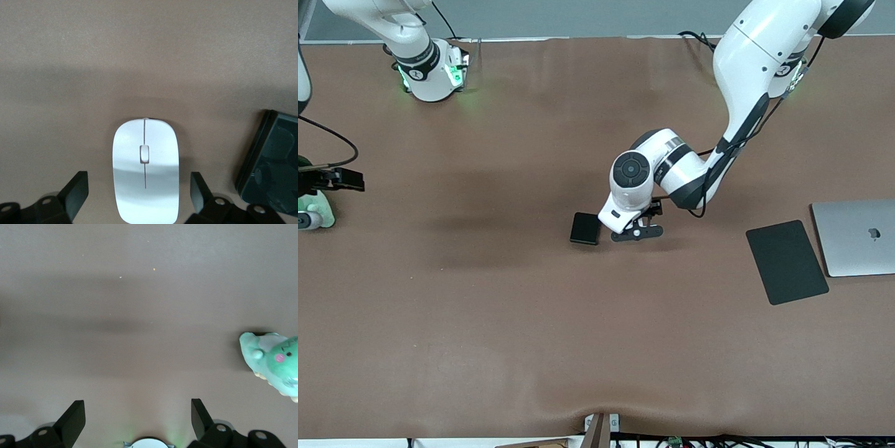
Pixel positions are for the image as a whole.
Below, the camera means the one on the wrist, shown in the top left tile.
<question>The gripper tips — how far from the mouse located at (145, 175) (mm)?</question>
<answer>19 mm</answer>
